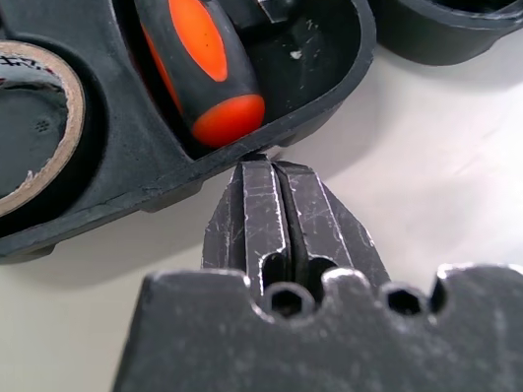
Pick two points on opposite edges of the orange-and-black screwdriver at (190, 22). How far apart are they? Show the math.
Actual size ≈ 2.5 cm
Endpoints: (148, 42), (221, 9)
Size in pixels = sqrt((221 - 148)^2 + (42 - 9)^2) = 80 px
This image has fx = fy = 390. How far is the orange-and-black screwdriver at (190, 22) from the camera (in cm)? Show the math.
Distance from the camera = focal length * actual size / size in pixels = 390 * 2.5 / 80 = 12.2 cm
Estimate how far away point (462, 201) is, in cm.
12.9
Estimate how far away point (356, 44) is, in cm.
11.8
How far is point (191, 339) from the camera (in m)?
0.045
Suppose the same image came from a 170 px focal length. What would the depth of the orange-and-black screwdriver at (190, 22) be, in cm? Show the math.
Distance from the camera = focal length * actual size / size in pixels = 170 * 2.5 / 80 = 5.3 cm
